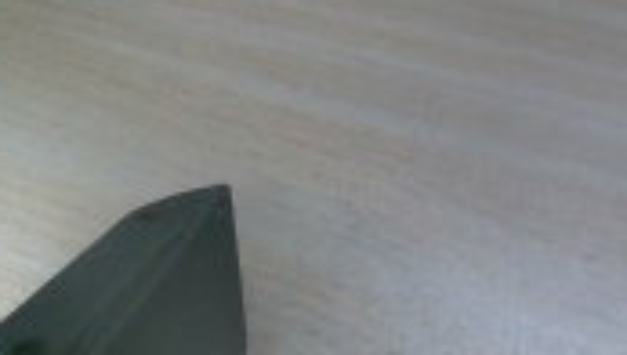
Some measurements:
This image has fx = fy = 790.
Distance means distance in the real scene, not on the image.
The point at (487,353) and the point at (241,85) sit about 5.7 centimetres from each other.
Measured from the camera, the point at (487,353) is 10.0 centimetres away.
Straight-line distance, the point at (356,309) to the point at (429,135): 2.9 centimetres.
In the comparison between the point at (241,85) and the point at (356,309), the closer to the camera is the point at (356,309).
